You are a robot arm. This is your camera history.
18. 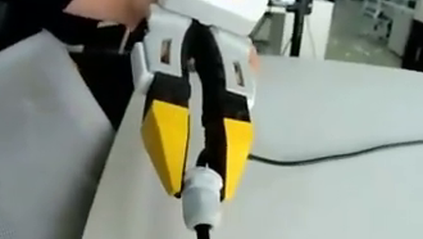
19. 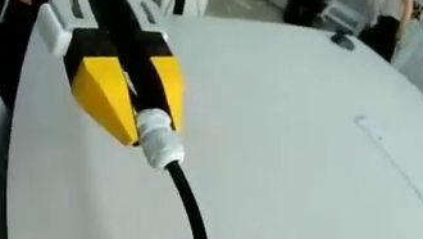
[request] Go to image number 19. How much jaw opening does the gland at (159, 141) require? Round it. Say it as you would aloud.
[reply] Two centimetres.
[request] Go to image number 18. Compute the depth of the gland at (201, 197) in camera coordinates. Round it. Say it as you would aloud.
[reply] Thirteen centimetres.
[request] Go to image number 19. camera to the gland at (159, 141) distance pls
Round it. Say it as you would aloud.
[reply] Thirteen centimetres.
